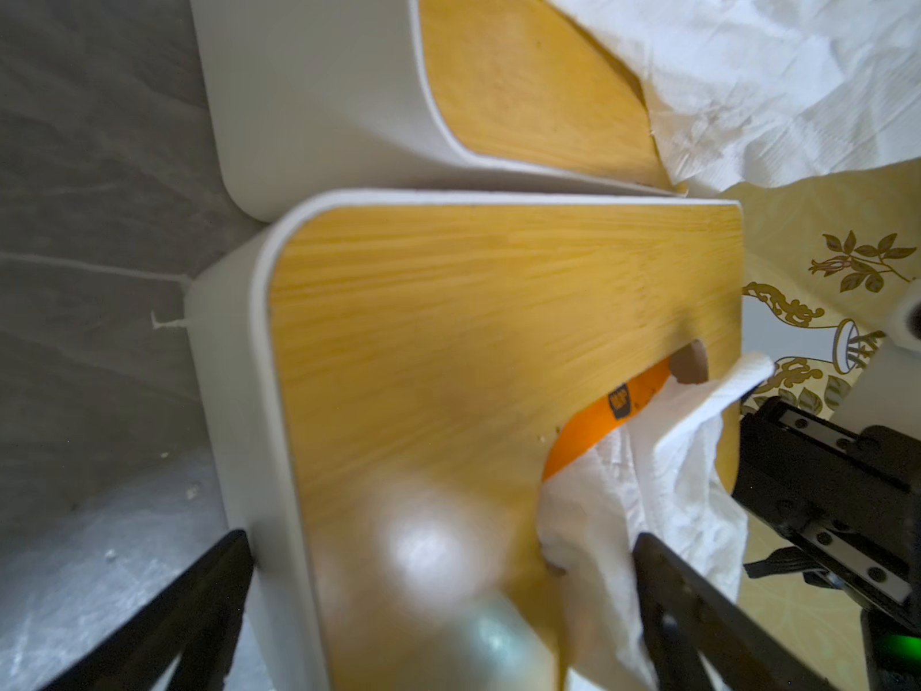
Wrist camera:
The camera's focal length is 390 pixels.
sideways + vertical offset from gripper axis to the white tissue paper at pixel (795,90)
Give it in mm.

101 mm to the right, 97 mm up

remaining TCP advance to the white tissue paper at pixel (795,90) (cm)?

6.3 cm

